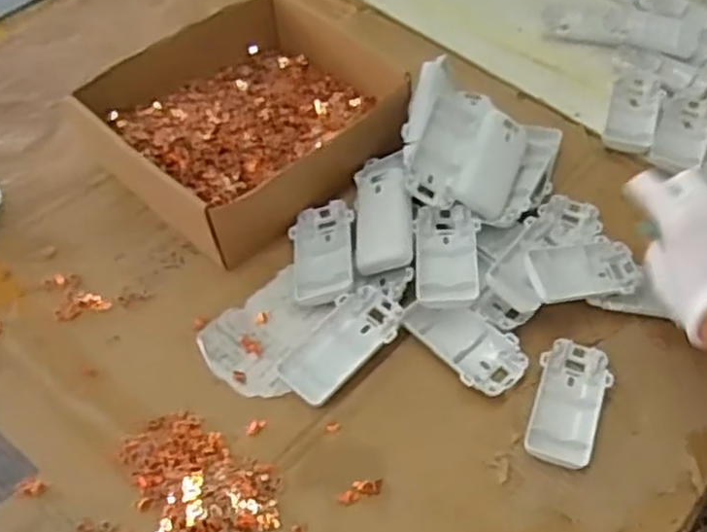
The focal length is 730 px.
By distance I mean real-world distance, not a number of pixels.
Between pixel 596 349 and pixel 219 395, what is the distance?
0.271m

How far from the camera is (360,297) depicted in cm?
53.3

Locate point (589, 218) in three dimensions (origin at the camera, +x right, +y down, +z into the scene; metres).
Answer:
(0.193, -0.039, 0.583)

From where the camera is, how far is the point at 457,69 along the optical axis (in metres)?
0.693

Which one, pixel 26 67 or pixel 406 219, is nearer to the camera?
pixel 406 219

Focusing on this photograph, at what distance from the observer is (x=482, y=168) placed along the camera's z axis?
0.574 meters

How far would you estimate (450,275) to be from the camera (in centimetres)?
54.3

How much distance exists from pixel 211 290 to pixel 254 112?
0.152 m

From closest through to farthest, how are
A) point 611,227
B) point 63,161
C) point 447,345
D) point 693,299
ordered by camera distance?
1. point 693,299
2. point 447,345
3. point 611,227
4. point 63,161

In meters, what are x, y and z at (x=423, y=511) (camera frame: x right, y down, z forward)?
(0.045, 0.158, 0.451)

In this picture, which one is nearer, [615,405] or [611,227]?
[615,405]

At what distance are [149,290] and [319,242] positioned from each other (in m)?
0.131

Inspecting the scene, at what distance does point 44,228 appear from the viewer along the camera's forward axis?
0.603 metres

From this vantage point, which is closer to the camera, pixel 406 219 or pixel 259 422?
pixel 259 422

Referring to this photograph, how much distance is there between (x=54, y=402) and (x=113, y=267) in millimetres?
117

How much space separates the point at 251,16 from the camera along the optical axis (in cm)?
68.4

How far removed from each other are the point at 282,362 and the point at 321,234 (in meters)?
0.120

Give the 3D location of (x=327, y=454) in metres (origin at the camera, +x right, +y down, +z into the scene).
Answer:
(-0.017, 0.126, 0.477)

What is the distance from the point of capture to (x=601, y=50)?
69.8 centimetres

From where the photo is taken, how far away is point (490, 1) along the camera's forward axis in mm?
757

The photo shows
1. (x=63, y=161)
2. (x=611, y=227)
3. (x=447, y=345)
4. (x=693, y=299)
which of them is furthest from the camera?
(x=63, y=161)

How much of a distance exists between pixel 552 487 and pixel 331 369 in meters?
0.171

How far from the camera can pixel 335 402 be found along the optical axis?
0.497m
